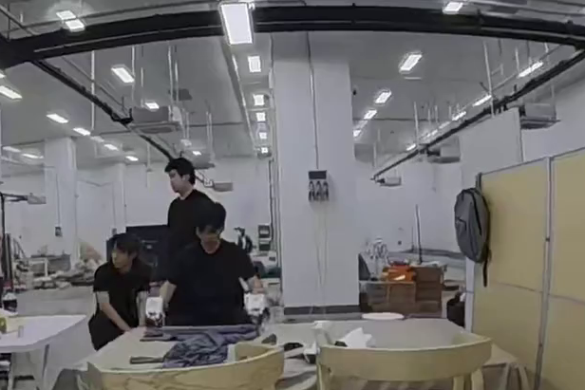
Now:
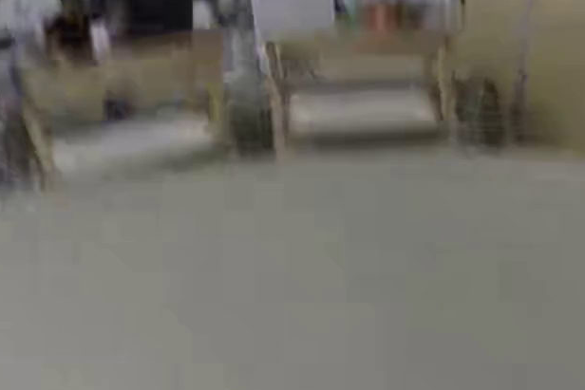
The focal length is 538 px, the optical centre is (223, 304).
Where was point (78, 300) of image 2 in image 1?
out of view
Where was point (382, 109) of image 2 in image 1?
out of view
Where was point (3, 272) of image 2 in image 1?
out of view
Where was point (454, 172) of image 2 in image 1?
out of view
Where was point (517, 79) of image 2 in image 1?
[535, 358]
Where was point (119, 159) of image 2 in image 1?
out of view
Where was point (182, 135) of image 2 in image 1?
out of view
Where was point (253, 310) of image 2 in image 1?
out of view
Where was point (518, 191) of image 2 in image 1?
out of view
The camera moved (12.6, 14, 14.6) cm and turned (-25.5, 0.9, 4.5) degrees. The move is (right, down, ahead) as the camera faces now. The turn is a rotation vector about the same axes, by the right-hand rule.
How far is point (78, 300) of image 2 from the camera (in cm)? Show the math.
Same point in image 1: out of view, so can't triangulate
Depth ≈ 67.9 cm
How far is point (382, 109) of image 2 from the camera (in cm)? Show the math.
Same point in image 1: out of view, so can't triangulate
Depth ≈ 161.1 cm
